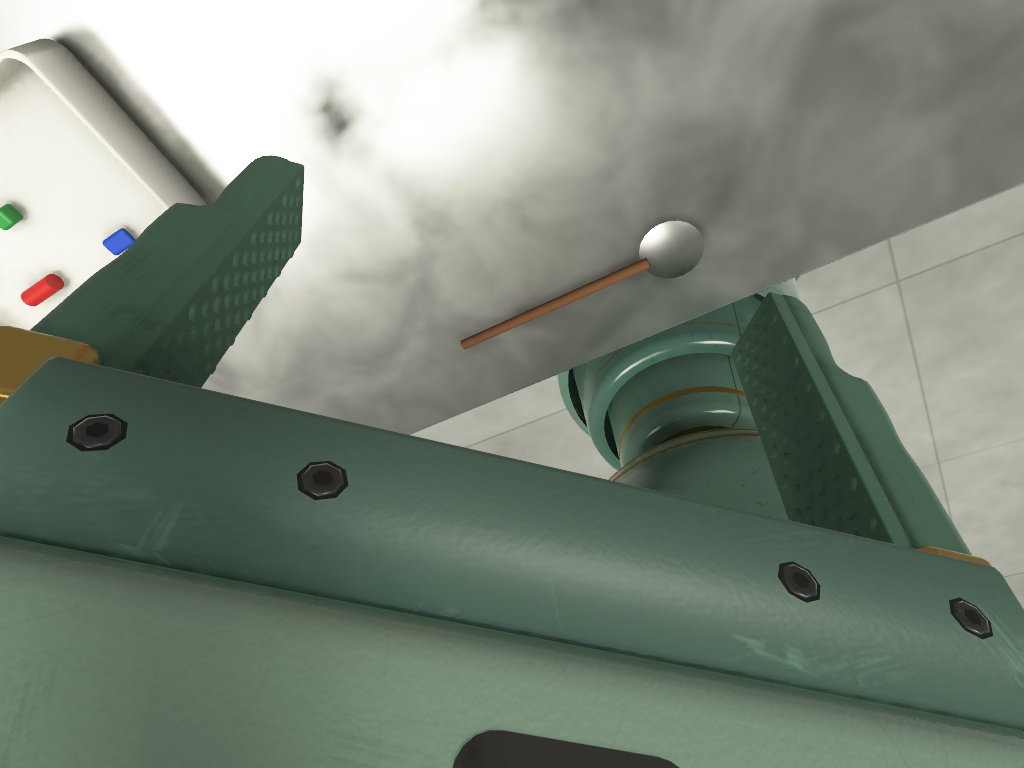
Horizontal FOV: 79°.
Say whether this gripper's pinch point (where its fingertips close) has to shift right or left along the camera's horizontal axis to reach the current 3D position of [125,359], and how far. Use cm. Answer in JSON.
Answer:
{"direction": "left", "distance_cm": 5.7}

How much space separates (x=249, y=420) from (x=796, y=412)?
10.6 cm

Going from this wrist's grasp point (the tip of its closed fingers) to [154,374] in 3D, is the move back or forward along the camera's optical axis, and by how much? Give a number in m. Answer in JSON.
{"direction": "back", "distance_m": 0.063}

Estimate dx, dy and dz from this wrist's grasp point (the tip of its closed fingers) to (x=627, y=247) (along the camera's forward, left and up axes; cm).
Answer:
(18.6, -5.7, 4.5)

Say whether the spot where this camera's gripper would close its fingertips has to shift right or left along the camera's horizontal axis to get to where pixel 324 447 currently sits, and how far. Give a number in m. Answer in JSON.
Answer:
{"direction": "left", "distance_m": 0.025}

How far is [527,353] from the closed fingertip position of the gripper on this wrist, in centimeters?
23.5

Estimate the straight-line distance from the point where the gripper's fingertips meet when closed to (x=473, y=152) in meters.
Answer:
0.182

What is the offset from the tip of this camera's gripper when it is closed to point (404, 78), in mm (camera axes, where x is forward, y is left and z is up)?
(138, 56, 113)

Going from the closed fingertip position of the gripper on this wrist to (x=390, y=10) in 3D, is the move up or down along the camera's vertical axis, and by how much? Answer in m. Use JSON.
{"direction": "up", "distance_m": 0.135}

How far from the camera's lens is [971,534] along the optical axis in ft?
5.751

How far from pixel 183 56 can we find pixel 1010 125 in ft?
1.257

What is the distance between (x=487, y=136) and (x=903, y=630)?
28.4 centimetres

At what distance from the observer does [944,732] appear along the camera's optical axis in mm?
57

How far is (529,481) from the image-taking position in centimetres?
6.7

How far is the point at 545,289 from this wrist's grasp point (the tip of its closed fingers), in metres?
0.207

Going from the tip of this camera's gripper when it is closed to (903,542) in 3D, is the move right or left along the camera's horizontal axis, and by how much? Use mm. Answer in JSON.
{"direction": "right", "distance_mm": 54}

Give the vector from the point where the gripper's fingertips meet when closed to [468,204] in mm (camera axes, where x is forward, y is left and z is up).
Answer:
(175, 29, 66)

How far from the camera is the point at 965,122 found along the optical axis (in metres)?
0.287

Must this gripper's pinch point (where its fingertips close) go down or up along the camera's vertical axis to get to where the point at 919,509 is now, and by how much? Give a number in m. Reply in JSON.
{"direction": "down", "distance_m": 0.049}

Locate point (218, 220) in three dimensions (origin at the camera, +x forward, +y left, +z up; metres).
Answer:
(0.110, 0.052, 0.029)
